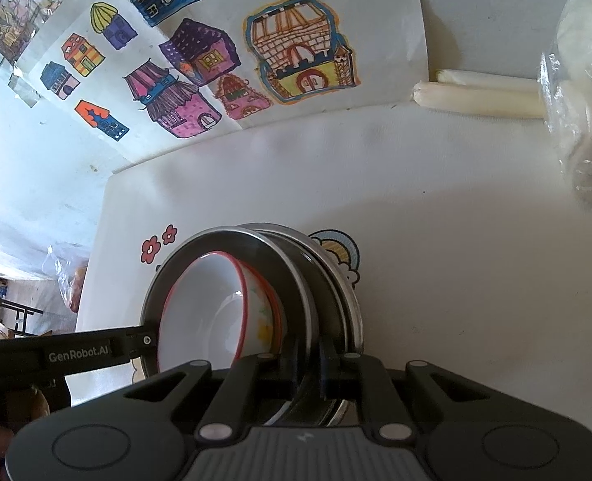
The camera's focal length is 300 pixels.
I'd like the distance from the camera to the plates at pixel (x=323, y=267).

~158 mm

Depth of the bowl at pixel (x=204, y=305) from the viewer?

~166 mm

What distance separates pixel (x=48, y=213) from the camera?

~576 mm

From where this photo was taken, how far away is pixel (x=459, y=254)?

~181 mm

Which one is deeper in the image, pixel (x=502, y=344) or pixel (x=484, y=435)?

Pixel (x=502, y=344)

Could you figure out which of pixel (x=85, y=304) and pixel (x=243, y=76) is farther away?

Pixel (x=85, y=304)

